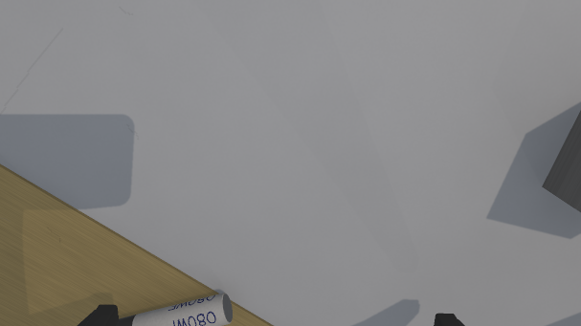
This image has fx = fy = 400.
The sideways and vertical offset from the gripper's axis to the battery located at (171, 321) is 4 centimeters to the left and 0 centimeters down.
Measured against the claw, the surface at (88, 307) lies left.
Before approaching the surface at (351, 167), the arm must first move 2 centimeters to the right and 5 centimeters up.
